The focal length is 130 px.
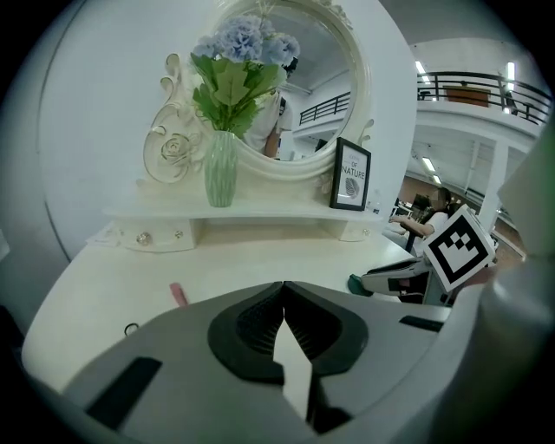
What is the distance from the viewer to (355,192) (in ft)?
1.241

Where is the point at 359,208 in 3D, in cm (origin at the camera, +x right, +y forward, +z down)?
(26.6, 39.4, -4.0)

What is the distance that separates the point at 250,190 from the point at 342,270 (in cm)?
29.0

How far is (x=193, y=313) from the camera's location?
58 millimetres

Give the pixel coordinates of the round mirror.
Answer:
(295, 88)

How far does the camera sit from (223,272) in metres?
0.206

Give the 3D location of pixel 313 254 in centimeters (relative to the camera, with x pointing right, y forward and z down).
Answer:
(8.2, 30.0, 8.0)

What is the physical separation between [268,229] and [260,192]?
106mm

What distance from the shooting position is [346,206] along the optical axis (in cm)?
37.2

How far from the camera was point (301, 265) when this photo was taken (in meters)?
0.258

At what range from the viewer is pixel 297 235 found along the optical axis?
369mm

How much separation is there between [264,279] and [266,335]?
13.8 centimetres

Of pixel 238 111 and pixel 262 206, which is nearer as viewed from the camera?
pixel 238 111

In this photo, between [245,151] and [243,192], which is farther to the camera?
[243,192]

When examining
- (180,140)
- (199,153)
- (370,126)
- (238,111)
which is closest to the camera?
(238,111)

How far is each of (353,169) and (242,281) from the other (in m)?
0.416

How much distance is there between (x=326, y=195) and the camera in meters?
0.415

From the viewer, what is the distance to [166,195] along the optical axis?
240mm
